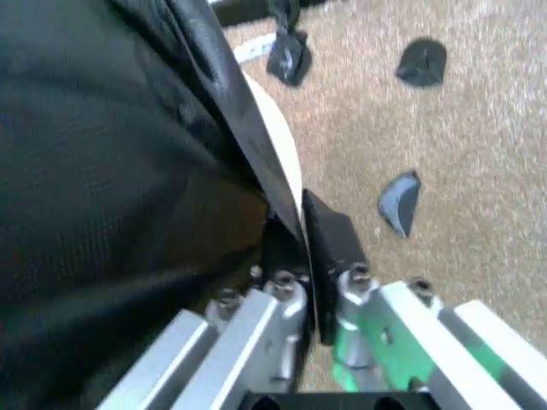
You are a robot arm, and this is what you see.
Question: In this picture, how far from the camera is the point at (419, 55) (centimetres)?
Answer: It's about 40.9 cm away.

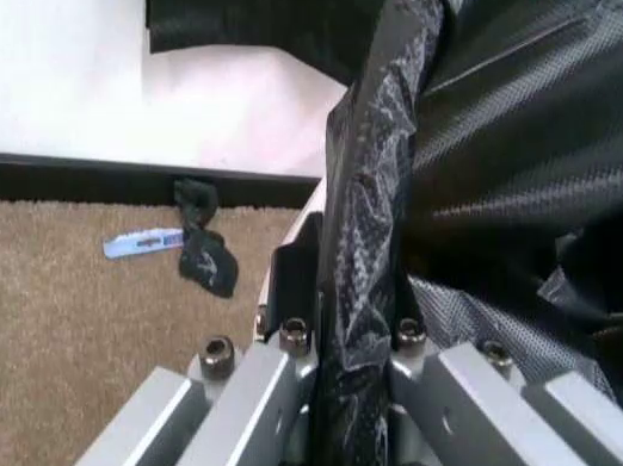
Question: In this picture, how far from the camera is the point at (390, 103) (centimetres)?
Answer: It's about 9.4 cm away.

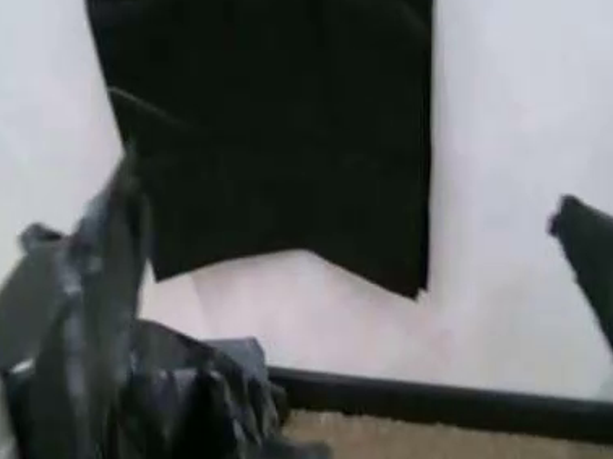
Question: In this picture, how far from the camera is the point at (380, 370) (centimetres)?
Answer: It's about 67.3 cm away.

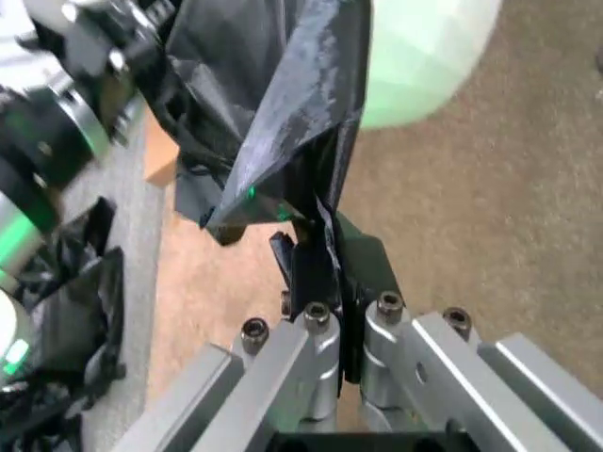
Question: In this picture, how far from the camera is the point at (414, 284) (centimetres)?
Answer: It's about 41.4 cm away.

